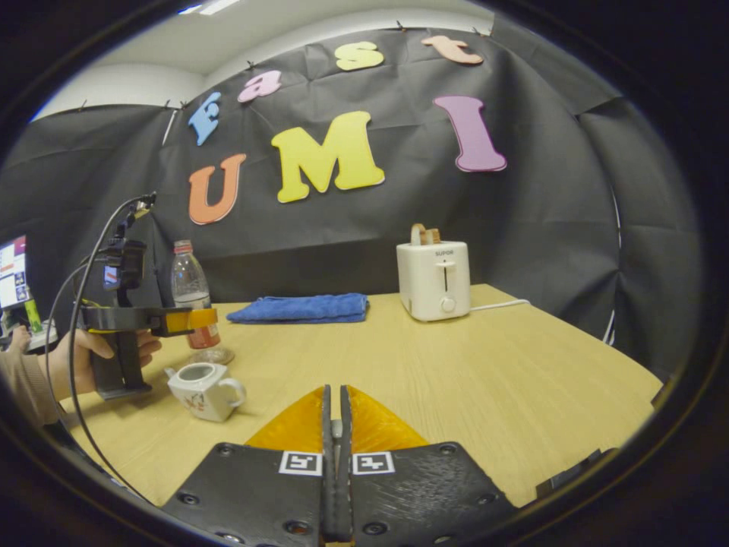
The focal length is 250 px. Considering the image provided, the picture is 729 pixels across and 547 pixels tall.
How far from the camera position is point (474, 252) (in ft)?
2.114

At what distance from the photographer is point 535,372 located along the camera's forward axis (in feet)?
0.727

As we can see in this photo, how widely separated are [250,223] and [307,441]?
853 mm

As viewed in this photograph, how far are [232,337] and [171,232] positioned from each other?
80.1 centimetres

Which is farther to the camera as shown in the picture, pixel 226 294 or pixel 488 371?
pixel 226 294

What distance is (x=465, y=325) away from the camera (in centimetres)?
41.8

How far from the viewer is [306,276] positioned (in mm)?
752

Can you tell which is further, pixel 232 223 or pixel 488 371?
pixel 232 223

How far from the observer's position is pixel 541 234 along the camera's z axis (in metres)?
0.554

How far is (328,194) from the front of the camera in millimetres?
718

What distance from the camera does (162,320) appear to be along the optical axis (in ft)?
0.739

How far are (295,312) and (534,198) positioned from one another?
0.741 m

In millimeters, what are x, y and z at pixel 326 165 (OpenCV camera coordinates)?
(-113, -395, 708)

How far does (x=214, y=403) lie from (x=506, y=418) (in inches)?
11.19

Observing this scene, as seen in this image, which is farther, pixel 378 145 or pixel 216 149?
pixel 216 149

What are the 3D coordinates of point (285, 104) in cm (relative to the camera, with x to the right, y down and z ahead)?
(-29.6, -79.1, 72.3)

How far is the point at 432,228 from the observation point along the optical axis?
2.131 ft

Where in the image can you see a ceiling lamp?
(214,6)
